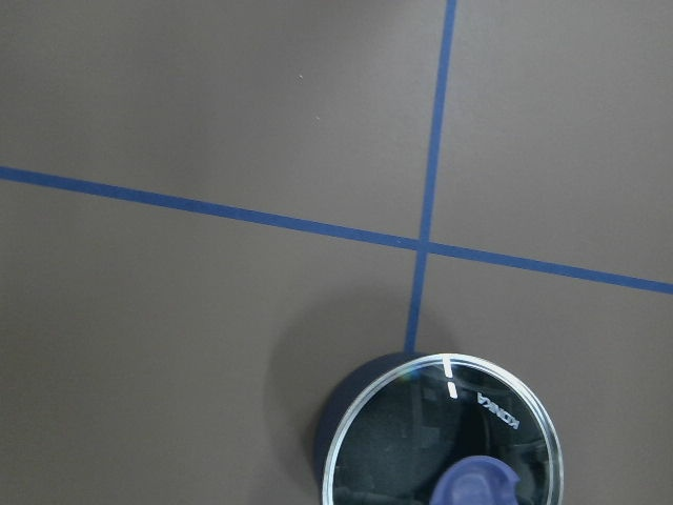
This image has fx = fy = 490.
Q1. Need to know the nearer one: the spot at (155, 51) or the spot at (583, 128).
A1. The closer one is the spot at (155, 51).

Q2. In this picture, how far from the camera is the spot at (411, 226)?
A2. 44.1 centimetres.

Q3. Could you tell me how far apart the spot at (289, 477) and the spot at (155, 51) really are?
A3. ~37.4 centimetres

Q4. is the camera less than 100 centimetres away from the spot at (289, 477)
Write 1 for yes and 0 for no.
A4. 1

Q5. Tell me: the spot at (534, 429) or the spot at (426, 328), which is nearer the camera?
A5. That's the spot at (534, 429).

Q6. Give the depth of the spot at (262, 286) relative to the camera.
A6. Depth: 41.2 centimetres.

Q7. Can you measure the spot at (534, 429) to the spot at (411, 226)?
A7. The distance is about 19.2 centimetres.

